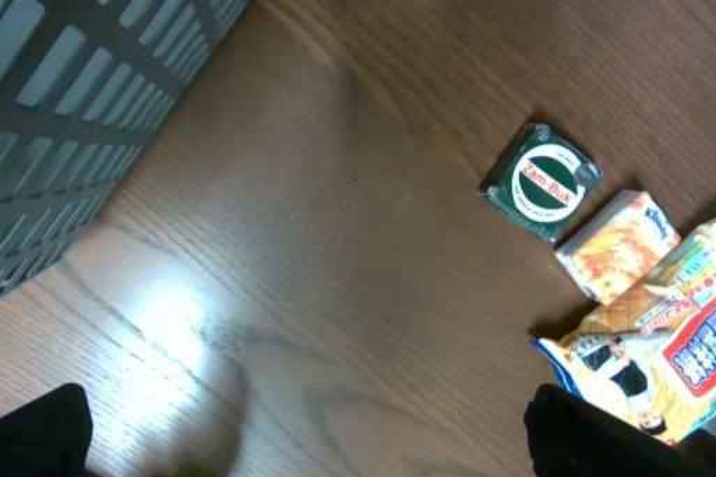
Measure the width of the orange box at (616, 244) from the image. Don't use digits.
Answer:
seventy-eight millimetres
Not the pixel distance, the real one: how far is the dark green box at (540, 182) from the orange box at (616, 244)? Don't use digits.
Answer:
seventy-three millimetres
